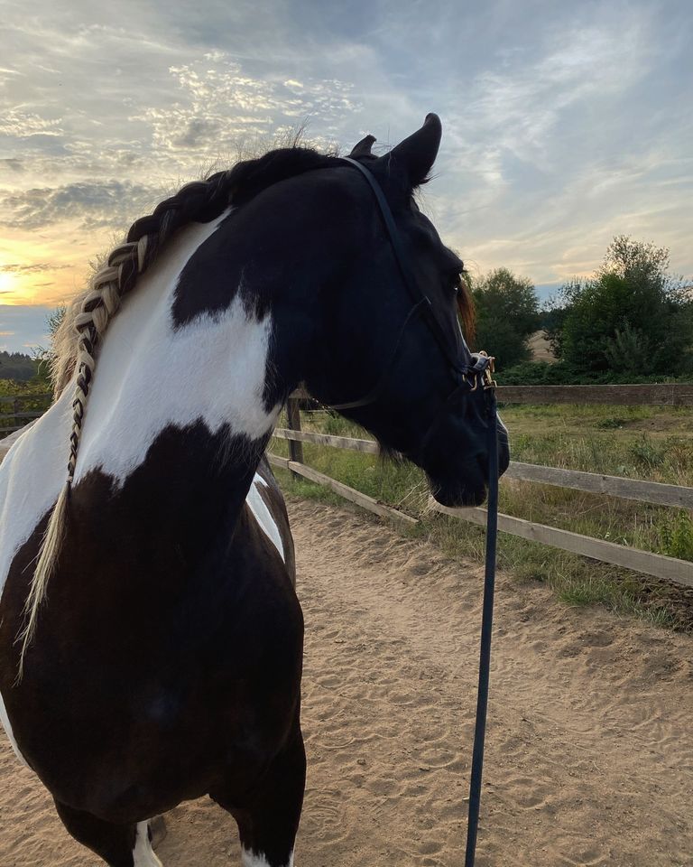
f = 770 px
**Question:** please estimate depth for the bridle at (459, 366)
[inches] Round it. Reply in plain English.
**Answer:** From the viewpoint of this photo, the bridle at (459, 366) is 50 in away.

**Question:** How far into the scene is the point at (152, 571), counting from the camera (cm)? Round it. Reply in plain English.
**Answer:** Relative to the camera, the point at (152, 571) sits at a depth of 116 cm.

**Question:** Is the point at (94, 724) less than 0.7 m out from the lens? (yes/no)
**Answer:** no

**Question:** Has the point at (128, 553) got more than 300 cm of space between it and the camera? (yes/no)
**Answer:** no

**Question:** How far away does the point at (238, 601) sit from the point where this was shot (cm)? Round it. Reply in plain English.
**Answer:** The depth of the point at (238, 601) is 129 cm.

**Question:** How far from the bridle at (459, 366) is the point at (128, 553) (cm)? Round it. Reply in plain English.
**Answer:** The point at (128, 553) and the bridle at (459, 366) sit about 60 cm from each other.

